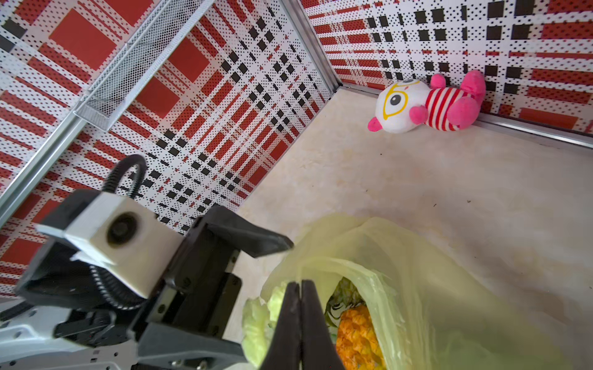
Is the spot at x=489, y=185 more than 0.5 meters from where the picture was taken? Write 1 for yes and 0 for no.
0
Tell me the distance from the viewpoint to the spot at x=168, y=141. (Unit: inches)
22 inches or so.
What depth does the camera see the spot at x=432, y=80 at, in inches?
The camera is 17 inches from the spot at x=432, y=80.
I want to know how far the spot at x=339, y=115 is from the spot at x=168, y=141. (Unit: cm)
They're about 49 centimeters apart.
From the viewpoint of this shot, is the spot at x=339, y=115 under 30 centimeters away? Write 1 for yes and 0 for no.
0
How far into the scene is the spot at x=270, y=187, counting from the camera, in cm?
Depth: 65 centimeters.
